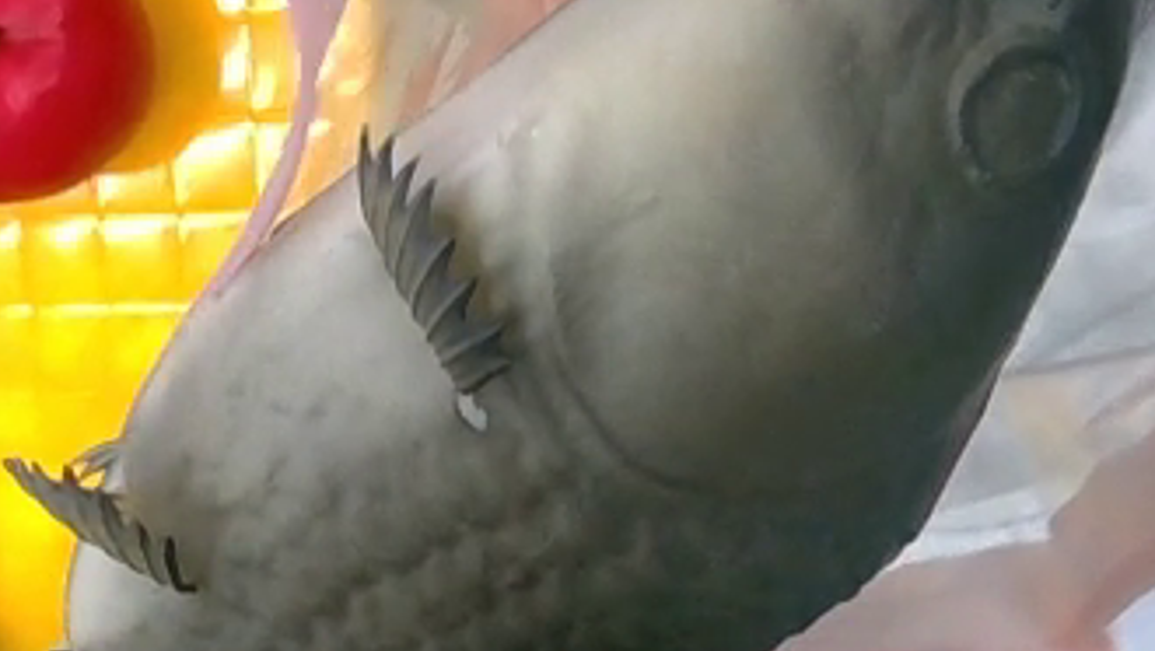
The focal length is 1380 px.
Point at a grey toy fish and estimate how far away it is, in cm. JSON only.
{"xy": [589, 390], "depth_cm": 10.2}
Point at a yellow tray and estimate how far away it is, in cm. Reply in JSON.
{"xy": [22, 323], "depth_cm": 43.5}
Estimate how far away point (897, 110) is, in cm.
9.0
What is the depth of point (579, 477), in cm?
10.6
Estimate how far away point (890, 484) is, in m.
0.109
